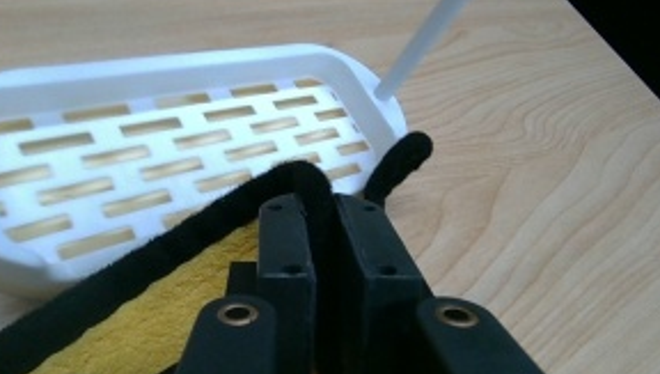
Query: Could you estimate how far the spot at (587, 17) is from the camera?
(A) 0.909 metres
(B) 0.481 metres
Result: (B) 0.481 metres
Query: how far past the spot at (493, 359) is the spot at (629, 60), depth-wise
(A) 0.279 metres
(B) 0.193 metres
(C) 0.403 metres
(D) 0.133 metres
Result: (C) 0.403 metres
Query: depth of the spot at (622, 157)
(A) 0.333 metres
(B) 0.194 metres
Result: (A) 0.333 metres
